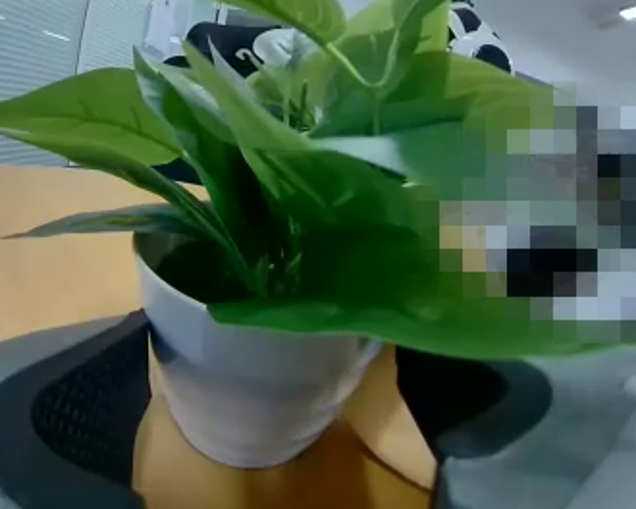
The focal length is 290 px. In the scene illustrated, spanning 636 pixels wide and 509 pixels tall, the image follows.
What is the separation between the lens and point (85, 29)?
0.701 m

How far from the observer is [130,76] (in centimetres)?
5.9

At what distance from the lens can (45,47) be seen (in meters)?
0.558

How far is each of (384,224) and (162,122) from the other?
6.5cm

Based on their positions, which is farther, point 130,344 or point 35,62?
point 35,62

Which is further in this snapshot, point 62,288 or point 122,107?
point 62,288

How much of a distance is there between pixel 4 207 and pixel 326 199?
0.448 metres

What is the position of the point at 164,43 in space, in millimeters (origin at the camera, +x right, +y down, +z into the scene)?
(-994, -1344, 1390)

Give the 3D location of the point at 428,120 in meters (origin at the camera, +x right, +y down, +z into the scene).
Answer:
(0.031, -0.034, 0.070)

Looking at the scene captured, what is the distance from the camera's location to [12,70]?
47.5 centimetres

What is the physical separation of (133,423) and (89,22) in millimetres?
1429

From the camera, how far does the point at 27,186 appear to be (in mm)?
332

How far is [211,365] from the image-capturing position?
0.074m

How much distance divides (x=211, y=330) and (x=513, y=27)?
4.633 metres

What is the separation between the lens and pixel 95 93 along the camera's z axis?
0.056 meters

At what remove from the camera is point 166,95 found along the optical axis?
62mm

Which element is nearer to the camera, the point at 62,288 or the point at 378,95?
the point at 378,95
